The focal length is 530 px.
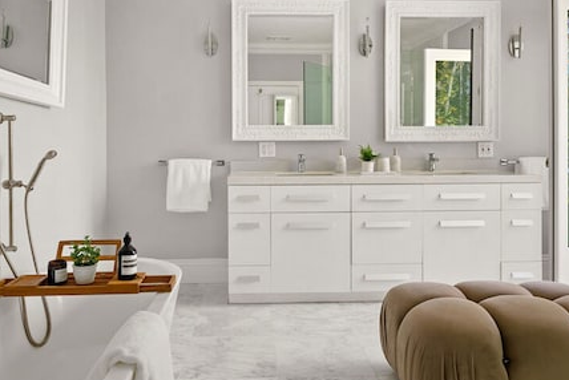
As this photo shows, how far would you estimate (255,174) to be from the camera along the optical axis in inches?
149

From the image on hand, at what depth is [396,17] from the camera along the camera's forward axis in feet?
12.7

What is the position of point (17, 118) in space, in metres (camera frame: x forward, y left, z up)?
(2.34, 1.20, 0.32)

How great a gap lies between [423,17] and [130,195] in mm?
2537

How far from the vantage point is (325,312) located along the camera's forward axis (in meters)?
3.35

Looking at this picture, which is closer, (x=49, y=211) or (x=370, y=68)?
(x=49, y=211)

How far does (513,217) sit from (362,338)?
1444 mm

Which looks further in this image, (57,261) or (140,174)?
(140,174)

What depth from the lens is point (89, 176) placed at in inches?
138

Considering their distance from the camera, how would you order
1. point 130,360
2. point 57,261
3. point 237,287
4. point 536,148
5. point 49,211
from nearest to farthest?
point 130,360
point 57,261
point 49,211
point 237,287
point 536,148

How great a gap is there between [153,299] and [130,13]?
2.51m

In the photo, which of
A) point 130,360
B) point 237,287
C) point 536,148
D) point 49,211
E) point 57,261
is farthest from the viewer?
point 536,148

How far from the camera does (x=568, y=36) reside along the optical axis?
11.8 ft

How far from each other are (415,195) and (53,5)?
2.43 metres

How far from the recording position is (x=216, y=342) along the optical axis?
2.84 meters

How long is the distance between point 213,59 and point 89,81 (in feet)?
2.95

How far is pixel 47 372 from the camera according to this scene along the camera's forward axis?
2.03 metres

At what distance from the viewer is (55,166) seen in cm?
285

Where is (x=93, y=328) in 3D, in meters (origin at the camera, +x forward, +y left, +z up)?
(2.22, 0.79, -0.57)

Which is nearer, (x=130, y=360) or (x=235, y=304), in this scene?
(x=130, y=360)

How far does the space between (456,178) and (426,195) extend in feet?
0.77

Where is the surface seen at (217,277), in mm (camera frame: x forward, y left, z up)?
(3999, 502, -643)

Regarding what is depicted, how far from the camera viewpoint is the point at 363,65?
3.93m
